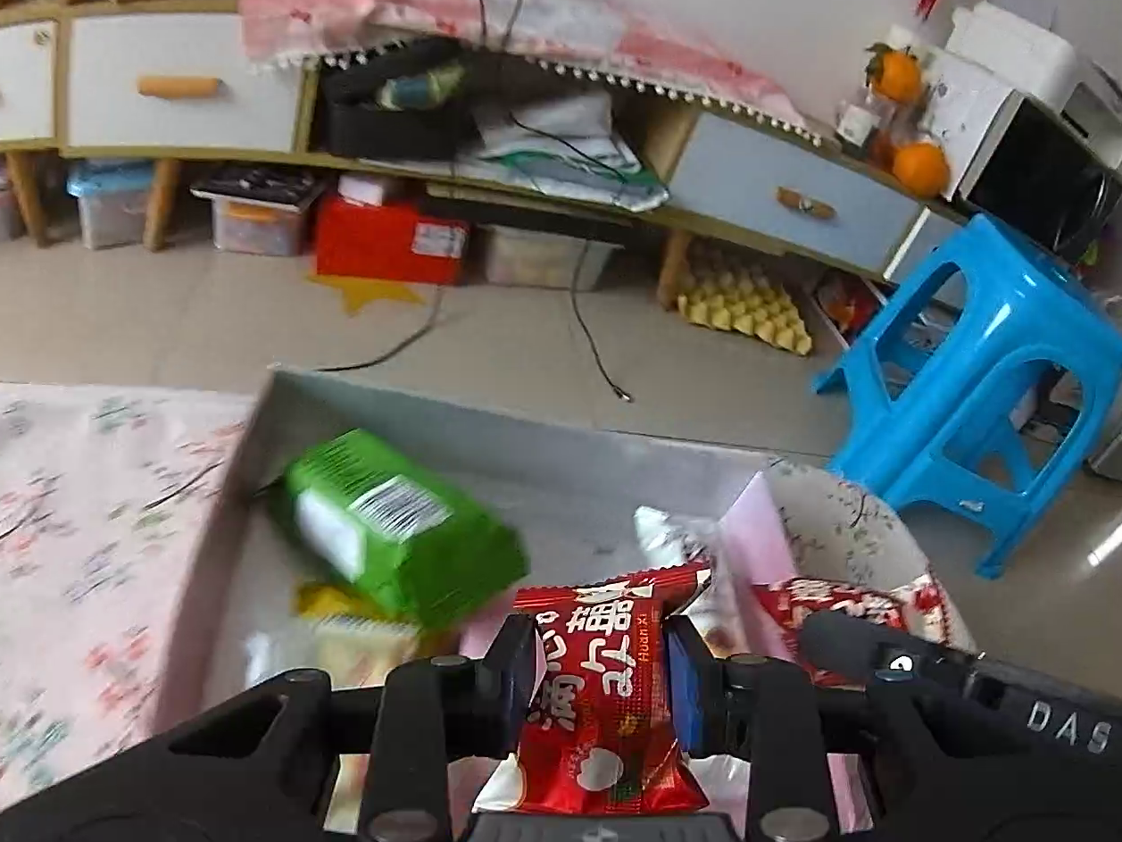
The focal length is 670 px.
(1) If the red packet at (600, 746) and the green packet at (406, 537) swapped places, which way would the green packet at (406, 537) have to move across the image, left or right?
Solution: Right
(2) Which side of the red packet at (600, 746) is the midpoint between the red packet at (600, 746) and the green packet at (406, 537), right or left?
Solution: Left
